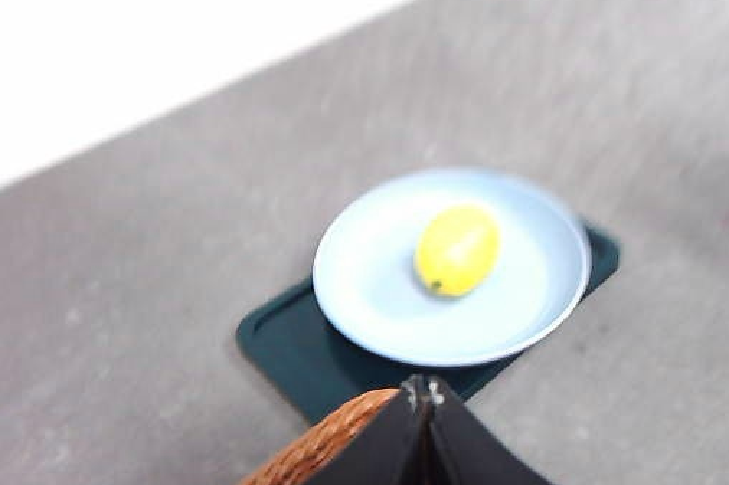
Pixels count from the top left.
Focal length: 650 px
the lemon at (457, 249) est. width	7.2 centimetres
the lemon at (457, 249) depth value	46.3 centimetres
